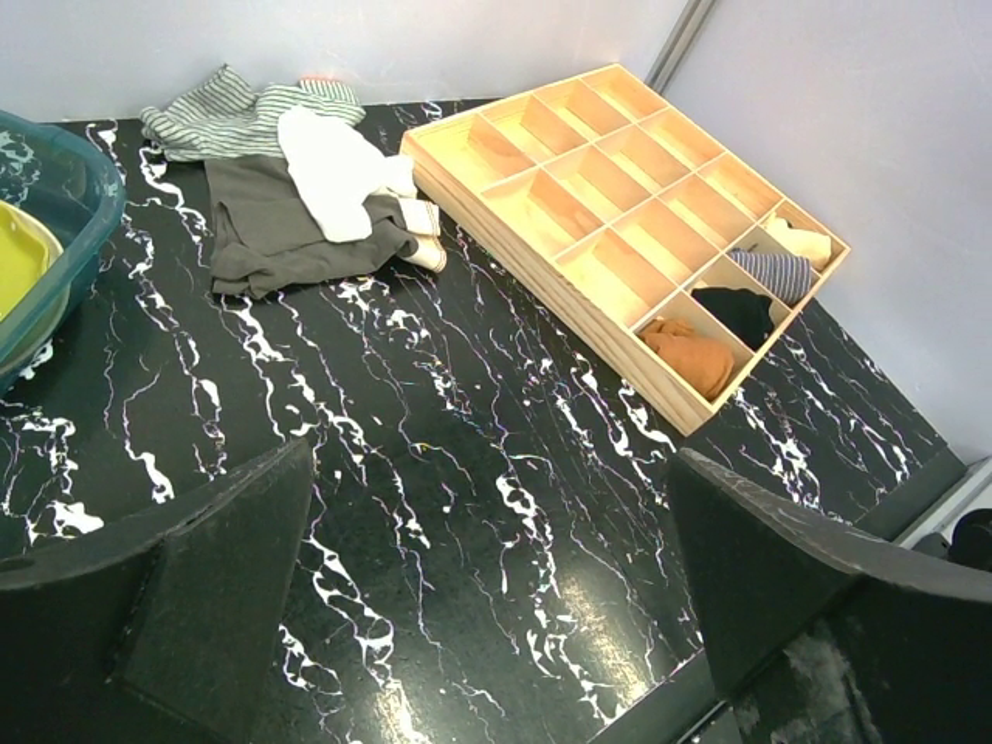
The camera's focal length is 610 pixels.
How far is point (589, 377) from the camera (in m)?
0.617
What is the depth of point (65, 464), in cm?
41.6
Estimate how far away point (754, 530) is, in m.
0.098
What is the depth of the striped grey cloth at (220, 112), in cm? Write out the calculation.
Real span ≈ 22.6 cm
Edges: (140, 117), (358, 104)
Span in pixels = √((358 - 140)² + (117 - 104)²) = 218 px
Depth = focal length · real span / span in pixels = 610 · 22.6 / 218 = 63.2 cm
